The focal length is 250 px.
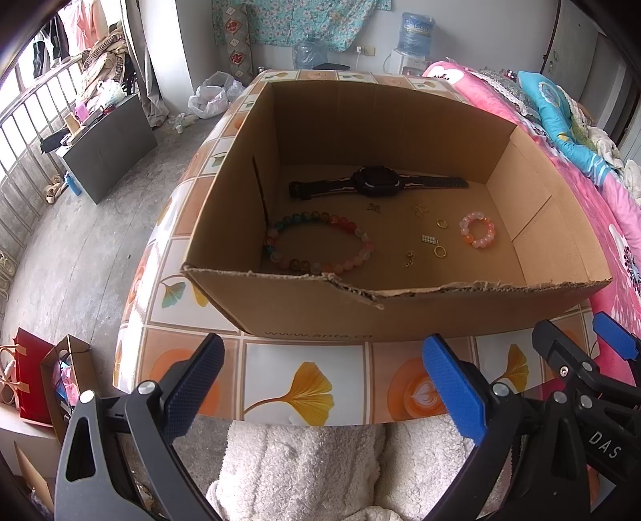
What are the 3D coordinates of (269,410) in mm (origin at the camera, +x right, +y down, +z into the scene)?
(-39, 107, 164)

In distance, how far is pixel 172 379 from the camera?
0.226 feet

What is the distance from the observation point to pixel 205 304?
0.201 metres

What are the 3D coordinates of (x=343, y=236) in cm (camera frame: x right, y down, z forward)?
(2.2, -3.3, 23.5)

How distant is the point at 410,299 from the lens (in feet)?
0.315

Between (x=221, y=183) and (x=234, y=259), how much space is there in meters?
0.048

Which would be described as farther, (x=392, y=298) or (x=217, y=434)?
(x=217, y=434)

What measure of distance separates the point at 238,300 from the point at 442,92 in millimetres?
679

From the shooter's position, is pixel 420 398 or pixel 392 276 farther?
pixel 392 276

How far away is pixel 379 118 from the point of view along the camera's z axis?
0.757 ft

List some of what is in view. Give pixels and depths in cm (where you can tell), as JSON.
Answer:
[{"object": "table", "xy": [304, 384], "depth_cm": 17.4}, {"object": "floral cloth", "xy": [296, 20]}, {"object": "barred window", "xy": [24, 132]}, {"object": "floor", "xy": [80, 249]}, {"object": "water dispenser", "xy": [416, 36]}, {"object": "grey cabinet", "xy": [112, 140]}]

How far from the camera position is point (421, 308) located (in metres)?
0.109

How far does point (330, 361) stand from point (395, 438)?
0.124m

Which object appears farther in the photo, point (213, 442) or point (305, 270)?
point (213, 442)

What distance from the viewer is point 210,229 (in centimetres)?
11.1

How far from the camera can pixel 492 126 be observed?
0.679 ft

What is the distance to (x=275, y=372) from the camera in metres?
0.177

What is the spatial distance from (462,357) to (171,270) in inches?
11.23
